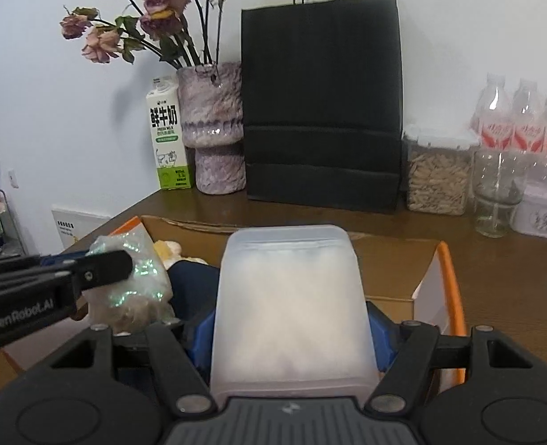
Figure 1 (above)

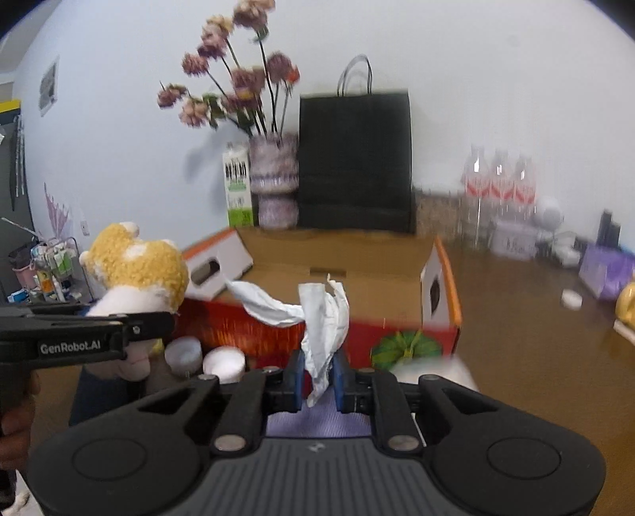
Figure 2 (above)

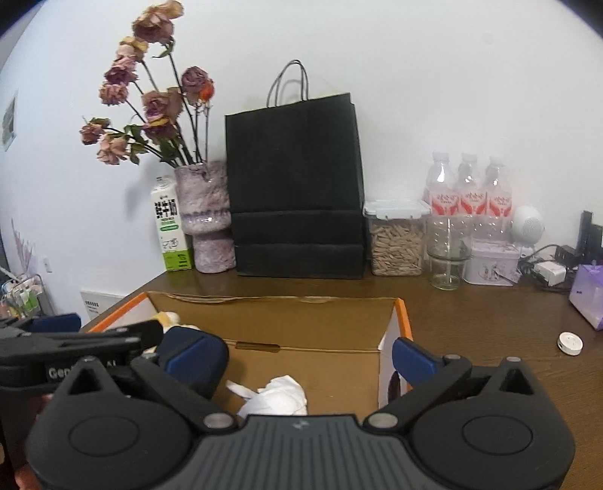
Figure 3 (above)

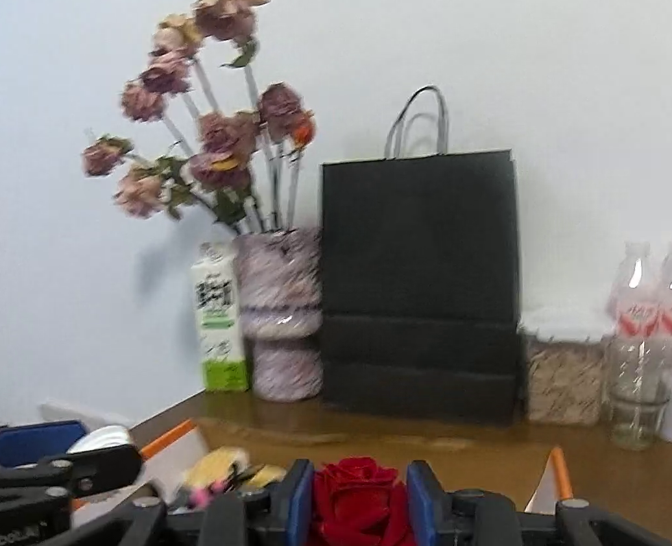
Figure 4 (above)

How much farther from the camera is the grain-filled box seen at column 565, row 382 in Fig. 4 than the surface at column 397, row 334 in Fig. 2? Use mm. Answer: 292 millimeters.
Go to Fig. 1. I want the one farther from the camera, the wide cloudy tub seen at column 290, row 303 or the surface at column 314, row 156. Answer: The surface at column 314, row 156.
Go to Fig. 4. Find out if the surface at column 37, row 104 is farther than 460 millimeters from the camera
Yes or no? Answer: Yes.
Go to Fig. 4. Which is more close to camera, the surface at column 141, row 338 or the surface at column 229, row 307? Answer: The surface at column 229, row 307.
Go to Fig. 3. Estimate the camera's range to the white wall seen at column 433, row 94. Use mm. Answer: 434 millimeters.
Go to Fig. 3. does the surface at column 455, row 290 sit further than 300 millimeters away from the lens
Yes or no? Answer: Yes.
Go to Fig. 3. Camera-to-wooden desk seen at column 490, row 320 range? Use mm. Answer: 327 millimeters.
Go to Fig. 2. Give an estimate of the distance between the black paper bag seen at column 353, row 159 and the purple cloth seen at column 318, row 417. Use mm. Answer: 543 millimeters.
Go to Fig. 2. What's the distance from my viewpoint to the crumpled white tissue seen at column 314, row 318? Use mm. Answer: 141 millimeters.
